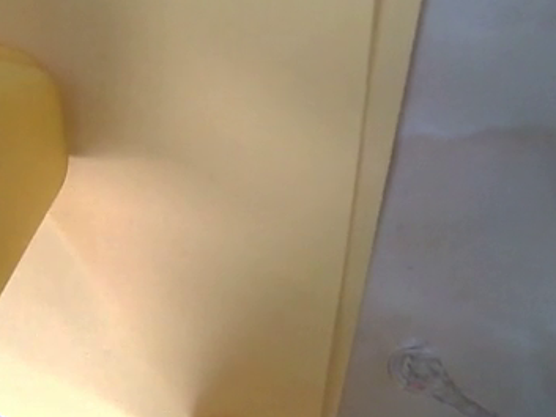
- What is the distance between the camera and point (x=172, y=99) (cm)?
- Roughly 7.5 cm from the viewpoint.
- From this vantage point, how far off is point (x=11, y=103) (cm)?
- Point (x=11, y=103) sits about 6.5 cm away.
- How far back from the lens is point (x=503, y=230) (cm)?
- About 6.4 cm.
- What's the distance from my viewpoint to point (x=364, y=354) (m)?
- 0.075 m or so.
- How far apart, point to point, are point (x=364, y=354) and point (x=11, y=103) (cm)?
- Looks like 5.0 cm.
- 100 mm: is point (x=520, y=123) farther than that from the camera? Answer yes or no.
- No.
